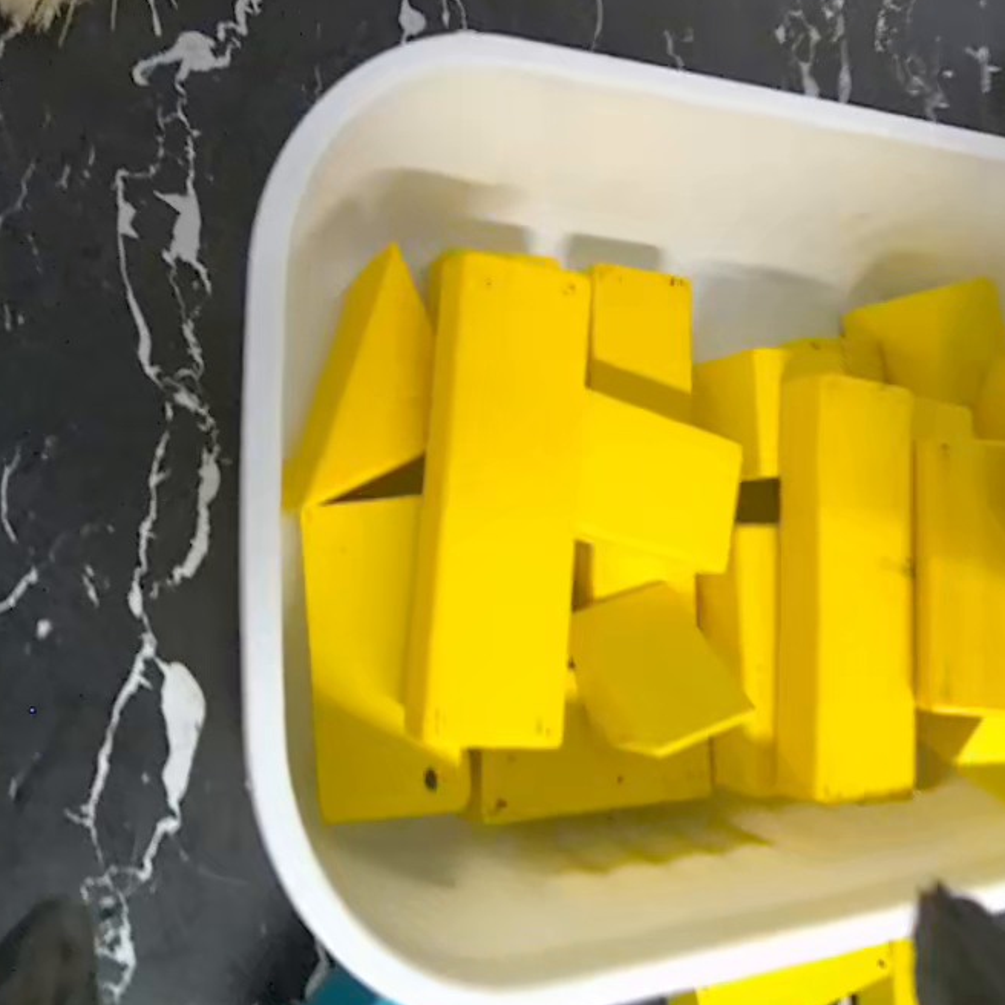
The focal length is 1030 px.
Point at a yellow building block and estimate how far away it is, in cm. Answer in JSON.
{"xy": [509, 342], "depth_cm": 20.9}
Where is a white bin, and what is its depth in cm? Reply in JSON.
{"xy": [478, 144], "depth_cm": 22.0}
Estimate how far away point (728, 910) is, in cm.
20.1
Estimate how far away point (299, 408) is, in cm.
21.1
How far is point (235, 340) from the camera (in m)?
0.232
